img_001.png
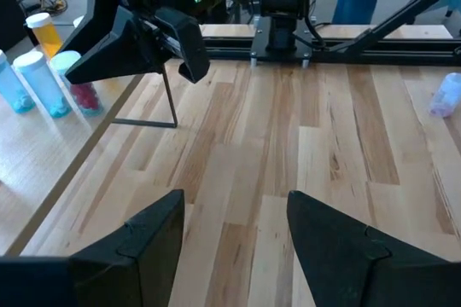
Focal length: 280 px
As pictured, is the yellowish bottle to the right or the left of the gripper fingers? left
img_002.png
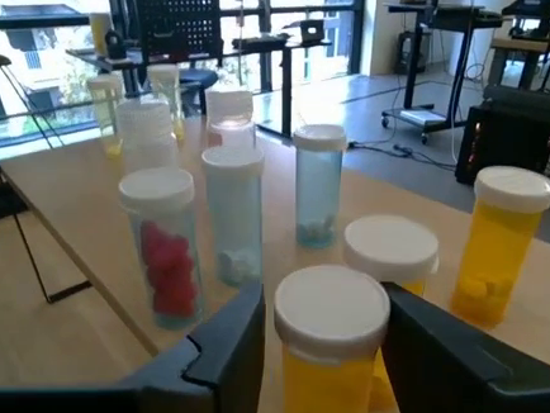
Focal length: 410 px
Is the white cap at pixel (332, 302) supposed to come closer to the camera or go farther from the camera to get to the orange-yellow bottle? farther
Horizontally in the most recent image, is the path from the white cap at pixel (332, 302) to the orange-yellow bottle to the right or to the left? right
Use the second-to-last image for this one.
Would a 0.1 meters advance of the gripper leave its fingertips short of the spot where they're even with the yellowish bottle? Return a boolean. true
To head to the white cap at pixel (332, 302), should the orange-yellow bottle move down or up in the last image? down
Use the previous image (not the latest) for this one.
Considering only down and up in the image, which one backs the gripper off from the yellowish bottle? down
